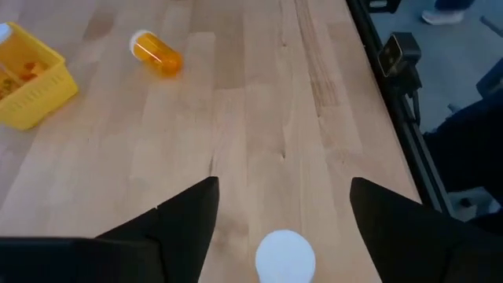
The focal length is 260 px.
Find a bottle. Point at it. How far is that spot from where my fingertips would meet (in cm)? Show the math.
Where the fingertips would meet: at (277, 188), depth ≈ 11.0 cm
Bottle: at (151, 50), depth ≈ 37.2 cm
Forward = object depth - fingertip depth = 37.2 - 11.0 = 26.2 cm
Right of the fingertips ≈ -16.1 cm
Down from the fingertips ≈ -15.6 cm
Straight-line distance = sqrt(forward^2 + right^2 + down^2) = sqrt(26.2^2 + (-16.1)^2 + (-15.6)^2) = 34.5 cm
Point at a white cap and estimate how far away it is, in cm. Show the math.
Position in the image: (285, 259)
Edges: (255, 256), (314, 256)
Size in the image = 314 - 255 = 59 px
True size ≈ 4.6 cm
Depth = focal length * true size / size in the image = 260 * 4.6 / 59 = 20.3 cm
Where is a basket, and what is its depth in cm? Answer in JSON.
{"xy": [44, 93], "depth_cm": 32.2}
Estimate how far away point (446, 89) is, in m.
1.350
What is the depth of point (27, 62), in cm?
37.3
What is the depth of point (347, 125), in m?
0.343
